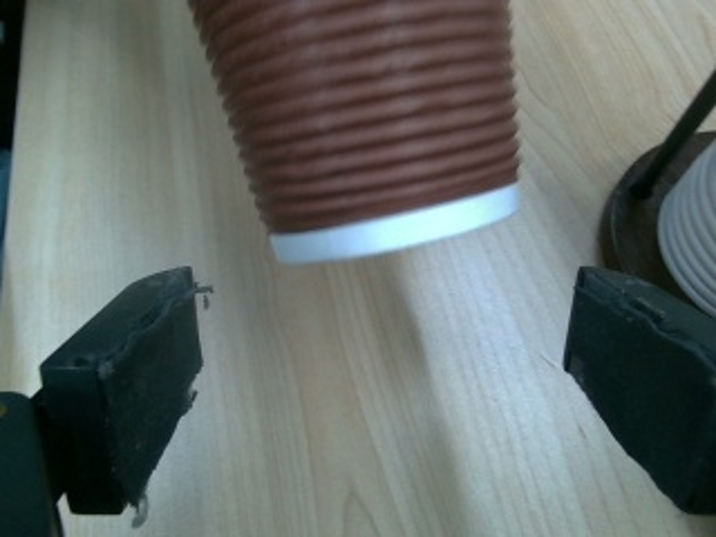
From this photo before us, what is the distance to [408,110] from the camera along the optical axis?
8.4 centimetres

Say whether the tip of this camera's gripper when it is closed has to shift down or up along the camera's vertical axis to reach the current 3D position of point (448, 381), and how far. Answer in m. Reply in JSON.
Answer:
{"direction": "down", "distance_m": 0.034}

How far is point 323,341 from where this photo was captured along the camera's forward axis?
18.4 cm

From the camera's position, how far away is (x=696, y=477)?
66 millimetres

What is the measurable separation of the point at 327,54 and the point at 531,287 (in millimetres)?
137

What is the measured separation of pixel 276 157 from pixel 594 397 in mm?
73

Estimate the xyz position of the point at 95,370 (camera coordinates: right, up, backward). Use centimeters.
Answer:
(-3.4, -1.3, -6.2)

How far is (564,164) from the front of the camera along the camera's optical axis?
0.214 m

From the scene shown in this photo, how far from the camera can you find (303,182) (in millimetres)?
90

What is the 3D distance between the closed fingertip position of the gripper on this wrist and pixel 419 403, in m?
0.074

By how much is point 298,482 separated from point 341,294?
70mm

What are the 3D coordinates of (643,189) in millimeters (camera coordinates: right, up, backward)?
(108, 30, -187)

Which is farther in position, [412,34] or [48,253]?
[48,253]

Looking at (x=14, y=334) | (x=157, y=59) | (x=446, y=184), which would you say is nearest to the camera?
(x=446, y=184)

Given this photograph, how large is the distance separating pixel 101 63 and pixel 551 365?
26.8 centimetres

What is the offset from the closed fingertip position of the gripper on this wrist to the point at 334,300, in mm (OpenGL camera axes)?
(-15, -6, -78)

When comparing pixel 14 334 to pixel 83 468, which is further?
pixel 14 334

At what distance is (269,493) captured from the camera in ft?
0.530

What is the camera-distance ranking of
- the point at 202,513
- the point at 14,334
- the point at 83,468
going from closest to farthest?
1. the point at 83,468
2. the point at 202,513
3. the point at 14,334

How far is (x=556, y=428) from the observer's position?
0.166 metres

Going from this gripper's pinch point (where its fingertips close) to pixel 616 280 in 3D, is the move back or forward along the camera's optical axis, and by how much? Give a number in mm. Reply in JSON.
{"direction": "back", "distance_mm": 25}

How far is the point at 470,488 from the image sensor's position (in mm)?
159

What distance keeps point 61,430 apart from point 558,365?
158mm

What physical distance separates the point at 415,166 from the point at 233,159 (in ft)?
0.515

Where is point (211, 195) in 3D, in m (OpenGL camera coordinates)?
(-0.066, 0.033, -0.216)

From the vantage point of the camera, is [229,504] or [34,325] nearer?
[229,504]

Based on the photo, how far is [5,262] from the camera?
8.17 inches
